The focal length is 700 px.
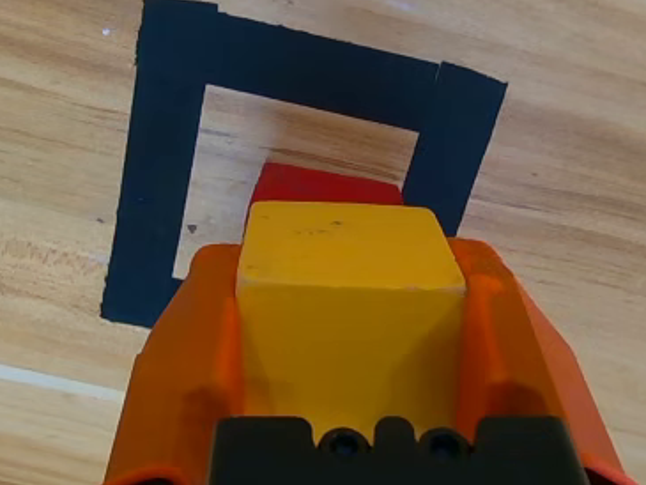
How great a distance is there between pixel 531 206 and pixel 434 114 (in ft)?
0.135

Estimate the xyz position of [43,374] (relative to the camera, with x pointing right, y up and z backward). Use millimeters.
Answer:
(-95, -45, -235)

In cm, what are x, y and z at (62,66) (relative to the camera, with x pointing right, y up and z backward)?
(-7.4, 5.0, -19.5)

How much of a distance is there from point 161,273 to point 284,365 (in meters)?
0.104

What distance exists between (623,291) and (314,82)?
0.117m

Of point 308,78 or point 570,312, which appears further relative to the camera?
point 570,312

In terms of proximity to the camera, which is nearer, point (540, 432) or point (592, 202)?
point (540, 432)

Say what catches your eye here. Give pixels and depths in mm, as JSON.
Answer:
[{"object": "black tape rectangle", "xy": [160, 142], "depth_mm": 203}, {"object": "red cube", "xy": [324, 186], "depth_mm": 195}, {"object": "yellow cube", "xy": [349, 301], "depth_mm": 120}]

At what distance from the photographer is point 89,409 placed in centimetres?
24.0

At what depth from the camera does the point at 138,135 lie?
0.663 ft

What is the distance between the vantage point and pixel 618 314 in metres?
0.221

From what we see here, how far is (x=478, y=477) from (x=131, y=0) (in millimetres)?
160

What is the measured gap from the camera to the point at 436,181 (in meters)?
0.206

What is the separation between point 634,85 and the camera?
19.3 centimetres

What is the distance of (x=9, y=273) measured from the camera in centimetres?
22.0

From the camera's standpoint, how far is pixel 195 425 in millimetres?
97

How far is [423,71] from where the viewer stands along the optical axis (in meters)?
0.193

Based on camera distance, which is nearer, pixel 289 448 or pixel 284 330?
pixel 289 448
